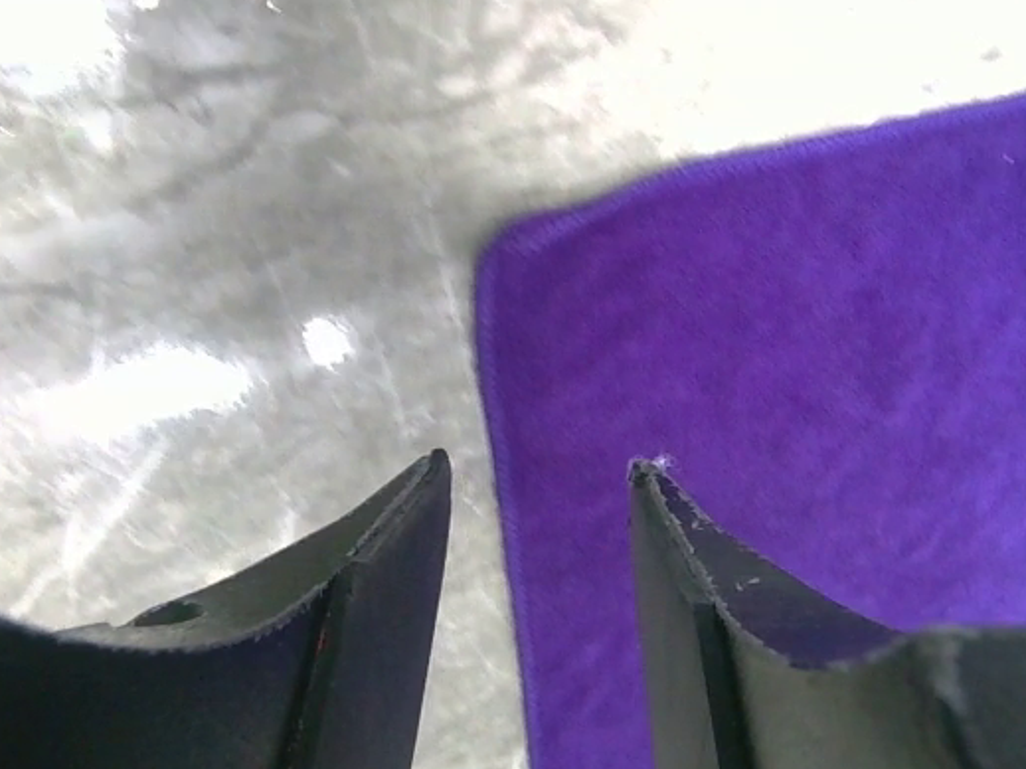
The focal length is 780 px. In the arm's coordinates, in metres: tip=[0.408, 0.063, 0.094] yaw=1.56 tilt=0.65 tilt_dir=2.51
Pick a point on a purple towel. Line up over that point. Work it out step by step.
Purple towel: pixel (908, 344)
Where the gripper would land: (432, 351)
Gap right in the image ≈ 0.184 m
Gap up in the image ≈ -0.021 m
Image right, in the arm's axes = (cos(yaw), sin(yaw)) = (cos(1.56), sin(1.56)) = (0.011, 1.000)
Image up, in the arm's axes = (-sin(yaw), cos(yaw)) = (-1.000, 0.011)
Move = gap right × image right + gap up × image up = 0.184 × (0.011, 1.000) + (-0.021) × (-1.000, 0.011) = (0.023, 0.184) m
Target = tip + move = (0.408, 0.063) + (0.023, 0.184) = (0.431, 0.247) m
Length of the move = √(0.023² + 0.184²) = 0.185 m
Lined up already (within 0.02 m)? 0.185 ≥ 0.02, so no
